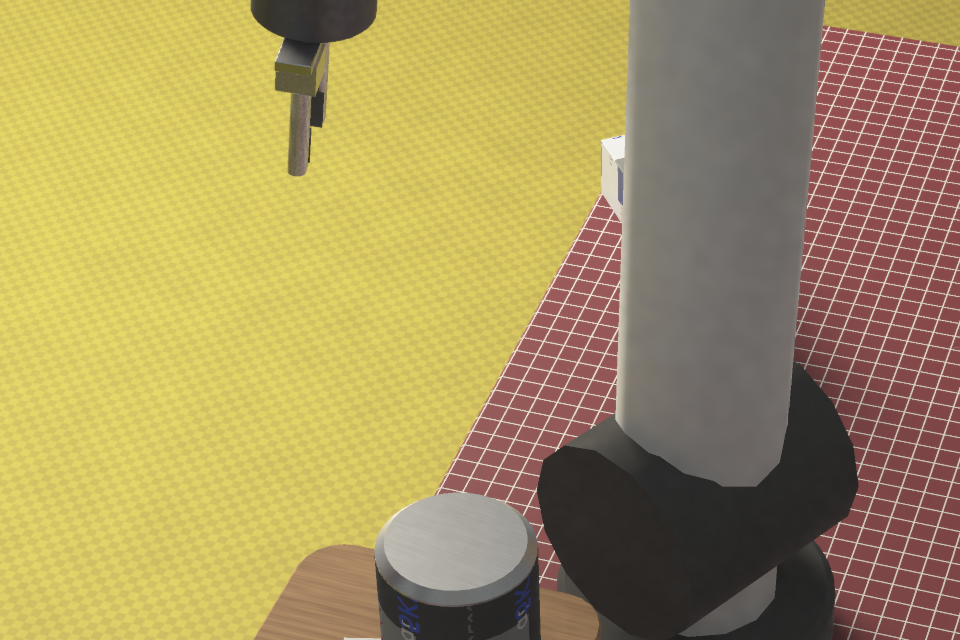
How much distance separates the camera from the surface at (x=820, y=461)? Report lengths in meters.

About 1.28 m.

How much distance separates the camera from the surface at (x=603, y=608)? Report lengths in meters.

About 1.31 m.

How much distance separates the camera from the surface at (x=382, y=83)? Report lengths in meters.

About 3.48 m.

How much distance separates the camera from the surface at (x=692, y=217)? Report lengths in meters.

About 1.15 m.

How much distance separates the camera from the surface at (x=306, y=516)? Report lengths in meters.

About 2.84 m.

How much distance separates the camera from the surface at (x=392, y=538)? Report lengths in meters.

About 1.10 m.

